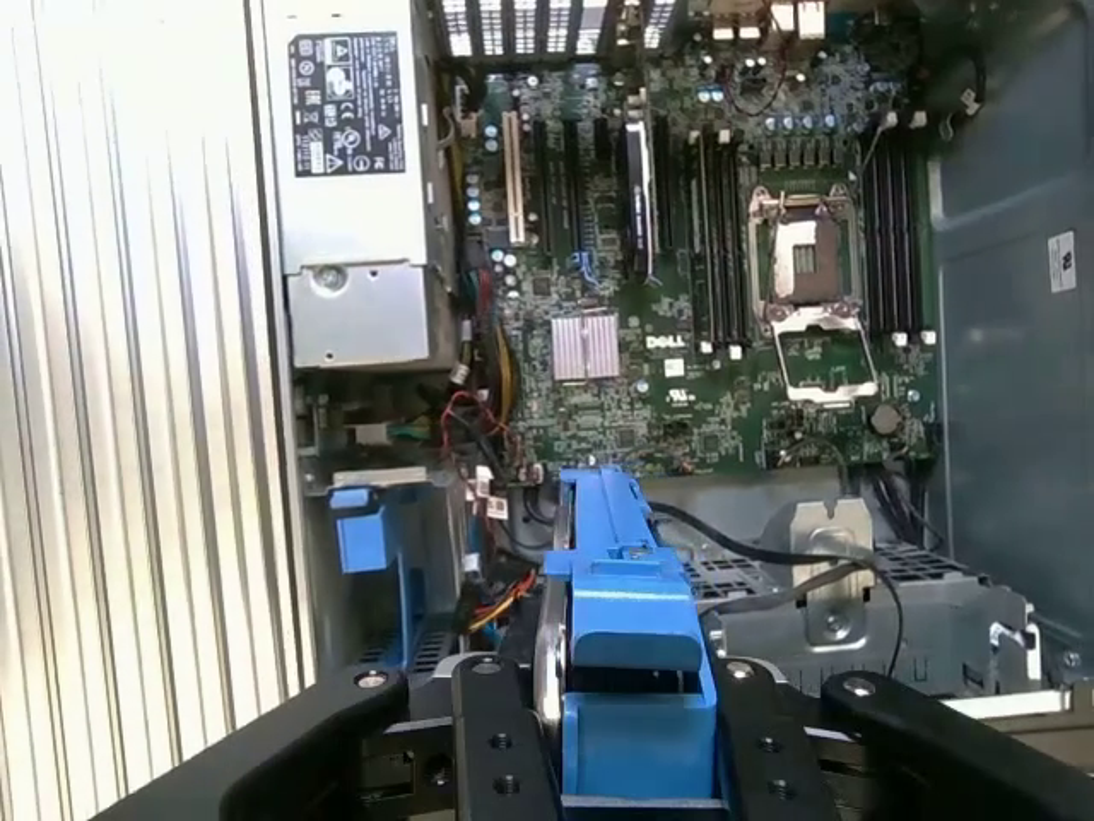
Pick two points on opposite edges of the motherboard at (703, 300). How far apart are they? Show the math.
Real size ≈ 29.1 cm
Opposite edges: (685, 47), (715, 470)
Apparent size = √((715 - 685)² + (470 - 47)²) = 424 px
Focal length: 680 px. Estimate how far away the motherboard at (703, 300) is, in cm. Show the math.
Depth = focal length × real size / apparent size = 680 × 29.1 / 424 = 46.7 cm
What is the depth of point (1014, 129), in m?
0.39
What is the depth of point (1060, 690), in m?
0.34
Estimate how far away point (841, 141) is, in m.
0.47
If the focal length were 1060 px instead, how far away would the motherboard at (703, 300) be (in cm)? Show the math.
Depth = focal length × real size / apparent size = 1060 × 29.1 / 424 = 72.8 cm
